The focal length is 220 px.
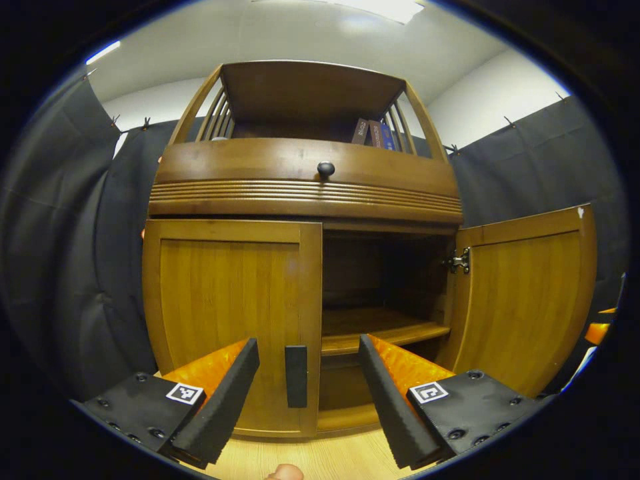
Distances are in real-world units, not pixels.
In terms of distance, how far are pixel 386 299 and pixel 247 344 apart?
21.39 inches

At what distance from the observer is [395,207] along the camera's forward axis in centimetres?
31.4

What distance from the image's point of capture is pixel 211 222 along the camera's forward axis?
26.4 centimetres

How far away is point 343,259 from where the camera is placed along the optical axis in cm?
61.8

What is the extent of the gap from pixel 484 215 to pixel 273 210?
112.1cm

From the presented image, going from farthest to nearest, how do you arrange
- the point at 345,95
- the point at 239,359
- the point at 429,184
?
1. the point at 345,95
2. the point at 429,184
3. the point at 239,359

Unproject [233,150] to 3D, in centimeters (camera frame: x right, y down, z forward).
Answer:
(-13.4, -16.0, 28.7)

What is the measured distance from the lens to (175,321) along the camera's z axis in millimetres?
243

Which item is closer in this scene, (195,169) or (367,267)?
(195,169)

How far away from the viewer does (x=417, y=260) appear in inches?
18.62

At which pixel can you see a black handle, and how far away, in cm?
(295, 376), 25.1 cm

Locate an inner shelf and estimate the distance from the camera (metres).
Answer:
[382, 330], 0.376 metres

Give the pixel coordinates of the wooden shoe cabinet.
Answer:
(302, 174)

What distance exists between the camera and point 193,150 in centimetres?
27.7

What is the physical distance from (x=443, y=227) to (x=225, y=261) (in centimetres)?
35.8

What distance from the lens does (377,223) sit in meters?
0.315

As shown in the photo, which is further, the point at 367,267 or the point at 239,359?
the point at 367,267

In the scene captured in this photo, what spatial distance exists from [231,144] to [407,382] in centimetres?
37.9

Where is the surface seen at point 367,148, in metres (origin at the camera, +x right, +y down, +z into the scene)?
(0.083, -0.177, 0.328)

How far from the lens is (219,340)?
0.253 metres
